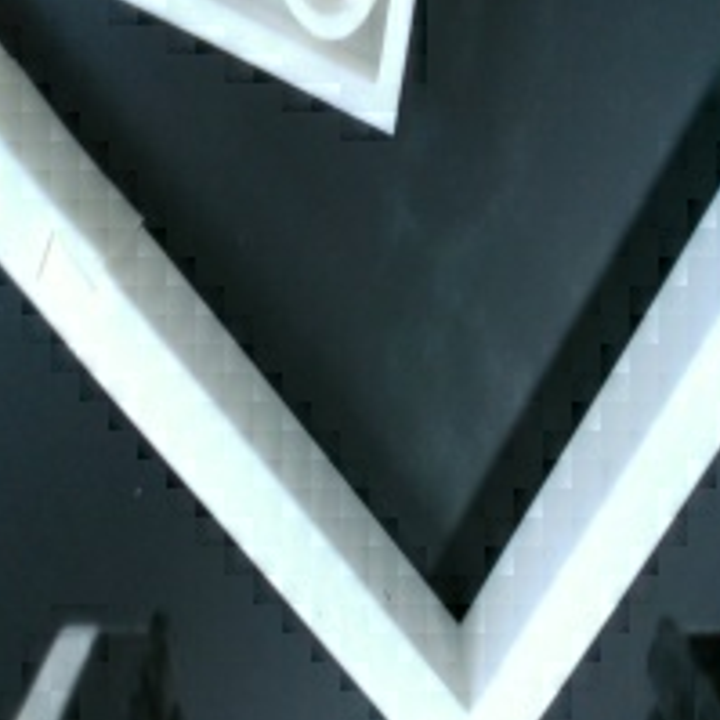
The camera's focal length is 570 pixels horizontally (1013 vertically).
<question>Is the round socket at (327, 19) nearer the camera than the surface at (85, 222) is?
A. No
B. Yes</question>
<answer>B.</answer>
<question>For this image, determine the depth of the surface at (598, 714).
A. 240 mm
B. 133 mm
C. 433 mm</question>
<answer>A.</answer>
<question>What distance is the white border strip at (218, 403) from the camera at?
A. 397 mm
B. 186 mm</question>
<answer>B.</answer>
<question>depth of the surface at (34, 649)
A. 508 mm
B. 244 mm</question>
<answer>B.</answer>
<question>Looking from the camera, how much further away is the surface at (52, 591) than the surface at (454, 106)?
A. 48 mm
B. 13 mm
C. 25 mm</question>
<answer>A.</answer>
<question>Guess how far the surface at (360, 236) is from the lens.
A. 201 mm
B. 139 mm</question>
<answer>A.</answer>
